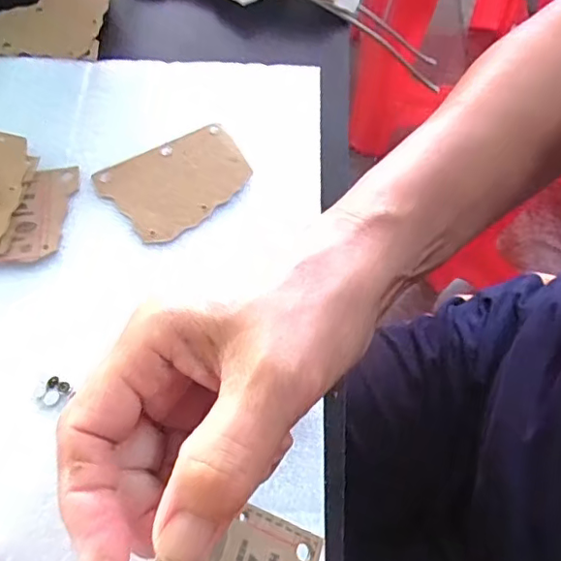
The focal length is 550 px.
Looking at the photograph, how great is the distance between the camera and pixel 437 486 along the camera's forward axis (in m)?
0.394

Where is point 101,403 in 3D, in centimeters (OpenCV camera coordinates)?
(-5.6, 3.8, 17.2)

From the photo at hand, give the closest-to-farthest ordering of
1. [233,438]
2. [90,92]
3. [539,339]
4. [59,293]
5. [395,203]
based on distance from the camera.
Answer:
[233,438] → [395,203] → [59,293] → [90,92] → [539,339]

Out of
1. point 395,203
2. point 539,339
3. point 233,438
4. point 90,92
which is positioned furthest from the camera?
point 539,339

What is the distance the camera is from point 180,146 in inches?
12.07

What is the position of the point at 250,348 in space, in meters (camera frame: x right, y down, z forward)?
(-0.009, 0.021, 0.169)

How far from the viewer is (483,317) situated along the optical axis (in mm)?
438

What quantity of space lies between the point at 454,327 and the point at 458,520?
139mm

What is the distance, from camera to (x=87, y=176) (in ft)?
0.984

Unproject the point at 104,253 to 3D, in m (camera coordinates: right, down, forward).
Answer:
(-0.091, -0.014, 0.281)

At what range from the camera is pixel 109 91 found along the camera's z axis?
325 millimetres

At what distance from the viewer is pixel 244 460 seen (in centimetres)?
15.6

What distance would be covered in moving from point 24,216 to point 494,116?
0.238m

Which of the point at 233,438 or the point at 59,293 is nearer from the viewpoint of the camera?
the point at 233,438

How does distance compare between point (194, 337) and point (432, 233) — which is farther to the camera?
point (432, 233)

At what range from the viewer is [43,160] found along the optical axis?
0.989 ft

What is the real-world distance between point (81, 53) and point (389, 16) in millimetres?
1121

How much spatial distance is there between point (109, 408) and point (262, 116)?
0.660 ft

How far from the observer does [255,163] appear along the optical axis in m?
0.303

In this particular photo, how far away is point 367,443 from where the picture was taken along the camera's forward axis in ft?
1.346

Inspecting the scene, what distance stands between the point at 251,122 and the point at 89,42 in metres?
0.129

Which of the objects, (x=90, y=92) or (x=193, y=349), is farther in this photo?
(x=90, y=92)
